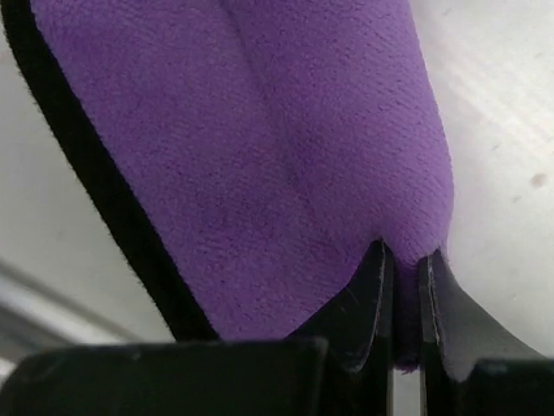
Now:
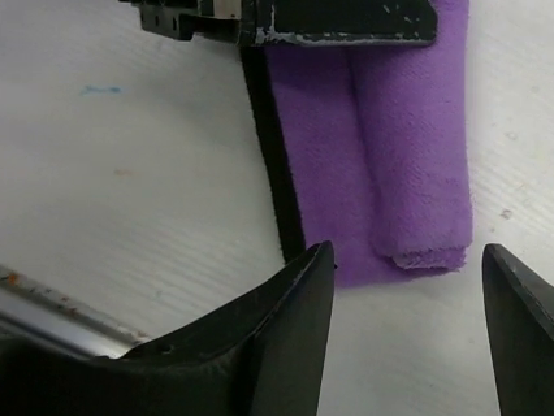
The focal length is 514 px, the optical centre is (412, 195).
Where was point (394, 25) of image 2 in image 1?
moved
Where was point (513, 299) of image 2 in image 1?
on the gripper
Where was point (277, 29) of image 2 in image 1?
moved
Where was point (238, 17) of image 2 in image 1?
moved
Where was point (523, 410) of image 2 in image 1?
on the gripper
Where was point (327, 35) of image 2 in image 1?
moved
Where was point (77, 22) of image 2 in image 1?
out of view
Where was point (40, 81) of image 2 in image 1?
out of view
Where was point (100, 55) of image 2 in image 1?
out of view
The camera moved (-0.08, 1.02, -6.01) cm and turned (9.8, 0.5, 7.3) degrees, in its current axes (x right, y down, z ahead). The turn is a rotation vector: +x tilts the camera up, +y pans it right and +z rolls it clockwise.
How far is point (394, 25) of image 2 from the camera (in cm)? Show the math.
Match in image 1: it moved, so can't triangulate
Depth ≈ 17.7 cm
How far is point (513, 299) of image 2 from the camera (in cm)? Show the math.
Match in image 1: it moves with the camera, so can't triangulate
Depth ≈ 10.6 cm
